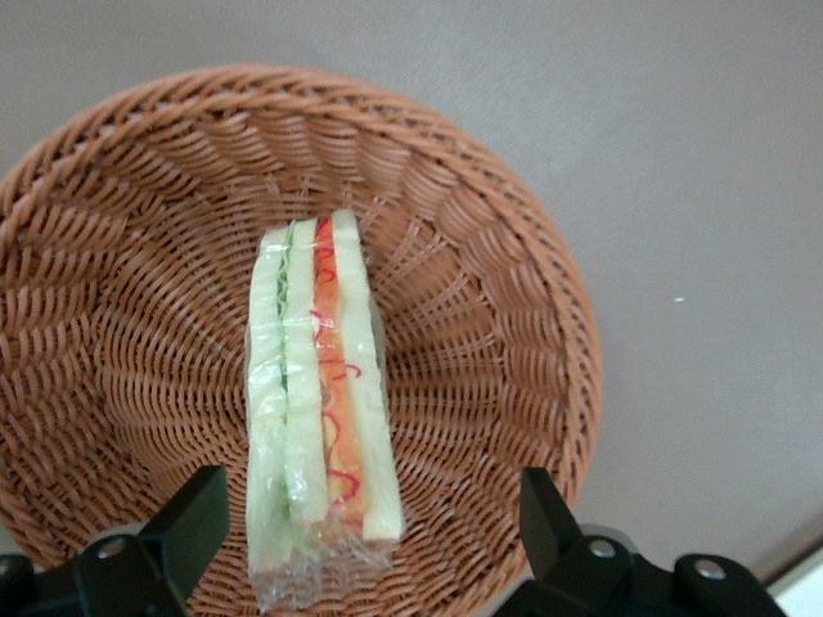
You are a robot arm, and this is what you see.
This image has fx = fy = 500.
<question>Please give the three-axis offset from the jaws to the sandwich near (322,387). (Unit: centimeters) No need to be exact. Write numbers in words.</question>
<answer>Two centimetres to the left, two centimetres up, two centimetres forward.</answer>
